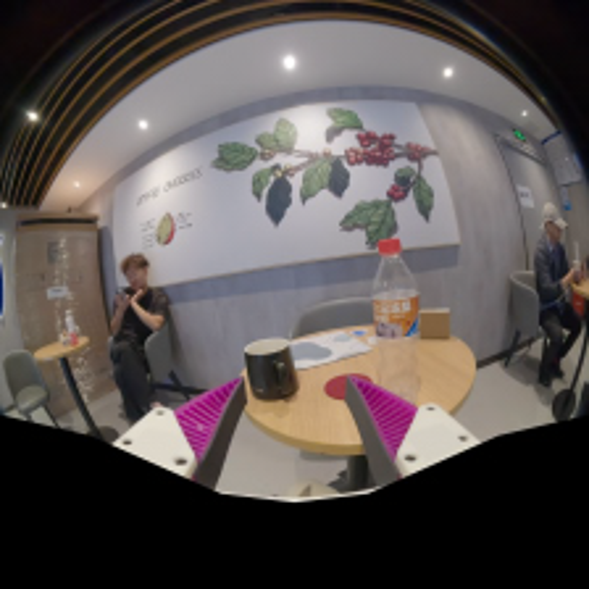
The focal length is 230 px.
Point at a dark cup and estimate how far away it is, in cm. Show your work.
Location: (272, 369)
Edge pixels: (249, 373), (293, 365)
Size in the image = sqrt((293 - 249)**2 + (373 - 365)**2) = 45 px
Physical size ~ 8.5 cm
Distance from the camera = focal length * physical size / size in the image = 230 * 8.5 / 45 = 43.4 cm
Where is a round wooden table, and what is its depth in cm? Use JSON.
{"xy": [314, 416], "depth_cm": 34.0}
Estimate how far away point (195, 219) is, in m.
1.605
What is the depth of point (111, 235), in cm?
184.5
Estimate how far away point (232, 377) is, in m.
1.804
